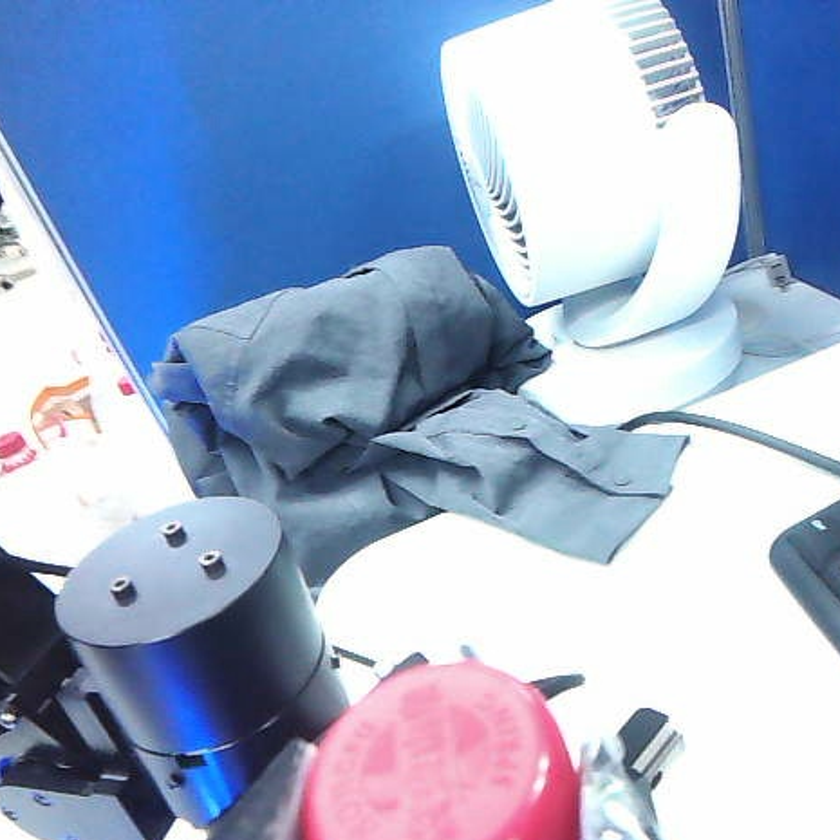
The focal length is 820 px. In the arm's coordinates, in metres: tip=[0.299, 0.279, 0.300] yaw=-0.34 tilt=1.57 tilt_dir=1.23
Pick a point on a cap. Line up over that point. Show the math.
Cap: at (443, 768)
Where the gripper would land: (446, 750)
Error right in the picture ≈ 0.002 m
Error up in the picture ≈ -0.006 m
Picture right, in the arm's axes = (cos(yaw), sin(yaw)) = (cos(-0.34), sin(-0.34)) = (0.943, -0.333)
Picture up, in the arm's axes = (-sin(yaw), cos(yaw)) = (0.333, 0.943)
Move = error right × picture right + error up × picture up = 0.002 × (0.943, -0.333) + (-0.006) × (0.333, 0.943) = (0.000, -0.006) m
Target = tip + move = (0.299, 0.279) + (0.000, -0.006) = (0.299, 0.273) m
Length of the move = √(0.000² + (-0.006)²) = 0.006 m
Lined up before the move (within 0.02 m)? 0.006 < 0.02, so yes
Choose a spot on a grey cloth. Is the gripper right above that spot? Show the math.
Grey cloth: at (389, 400)
Where the gripper would land: (446, 750)
Error right in the picture ≈ -0.125 m
Error up in the picture ≈ 0.395 m
Picture right, in the arm's axes = (cos(yaw), sin(yaw)) = (cos(-0.34), sin(-0.34)) = (0.943, -0.333)
Picture up, in the arm's axes = (-sin(yaw), cos(yaw)) = (0.333, 0.943)
Move = error right × picture right + error up × picture up = -0.125 × (0.943, -0.333) + 0.395 × (0.333, 0.943) = (0.014, 0.414) m
Target = tip + move = (0.299, 0.279) + (0.014, 0.414) = (0.313, 0.693) m
Length of the move = √(0.014² + 0.414²) = 0.414 m
Lined up (within 0.02 m)? 0.414 ≥ 0.02, so no
